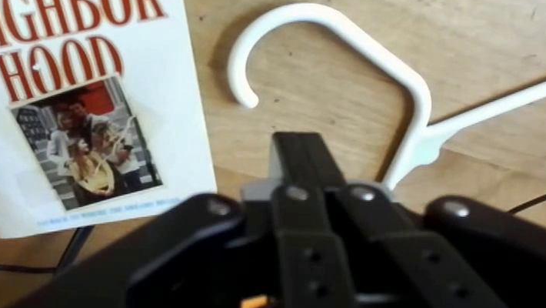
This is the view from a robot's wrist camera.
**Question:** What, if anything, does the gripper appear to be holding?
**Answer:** The gripper does not appear to be holding anything.

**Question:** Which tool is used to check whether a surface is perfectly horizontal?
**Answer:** A spirit level

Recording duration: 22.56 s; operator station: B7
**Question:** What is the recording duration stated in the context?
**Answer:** The stated recording duration is 22.56 s.

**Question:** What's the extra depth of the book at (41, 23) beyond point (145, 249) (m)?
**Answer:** 0.100 m

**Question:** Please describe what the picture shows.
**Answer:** The picture shows a black gripper above a wooden surface on which a white hanger with a curved hook and a white book with red lettering and a cover photograph are lying.

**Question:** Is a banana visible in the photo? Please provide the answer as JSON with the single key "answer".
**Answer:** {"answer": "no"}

